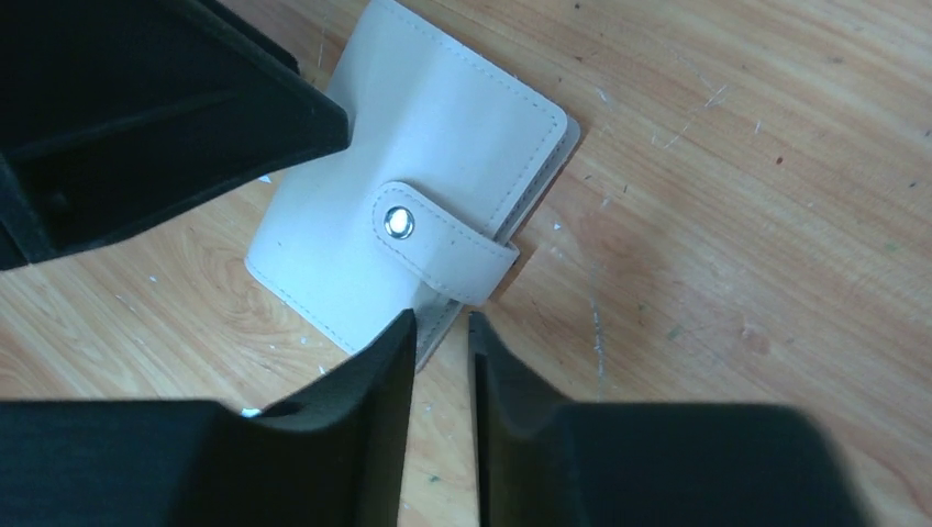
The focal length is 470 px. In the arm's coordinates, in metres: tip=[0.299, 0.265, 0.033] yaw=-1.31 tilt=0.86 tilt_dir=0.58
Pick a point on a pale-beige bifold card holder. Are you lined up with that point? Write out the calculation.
Pale-beige bifold card holder: pixel (392, 219)
Going straight down, the gripper lands at: (457, 316)
Error right in the image ~ -0.018 m
Error up in the image ~ 0.033 m
Image right, in the arm's axes = (cos(yaw), sin(yaw)) = (cos(-1.31), sin(-1.31)) = (0.258, -0.966)
Image up, in the arm's axes = (-sin(yaw), cos(yaw)) = (0.966, 0.258)
Move = error right * image right + error up * image up = -0.018 * (0.258, -0.966) + 0.033 * (0.966, 0.258) = (0.027, 0.026) m
Goal = tip + move = (0.299, 0.265) + (0.027, 0.026) = (0.326, 0.291) m
Distance to move = sqrt(0.027**2 + 0.026**2) = 0.037 m
Lined up (within 0.02 m)? 0.037 >= 0.02, so no
